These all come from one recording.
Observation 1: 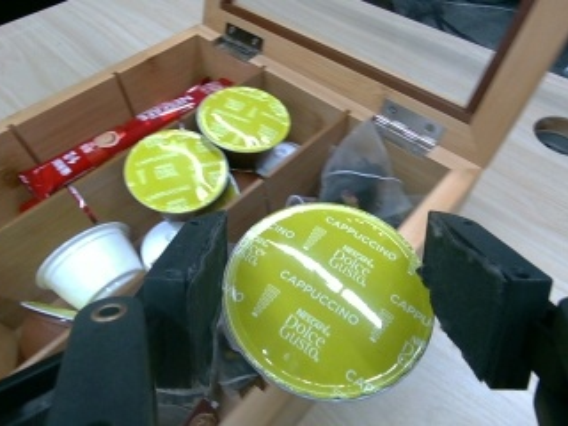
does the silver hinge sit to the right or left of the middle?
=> right
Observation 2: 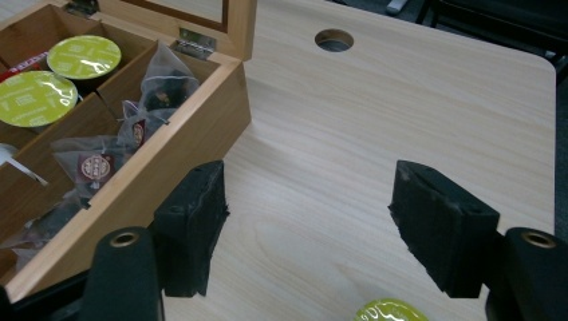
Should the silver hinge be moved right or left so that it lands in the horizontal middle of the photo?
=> right
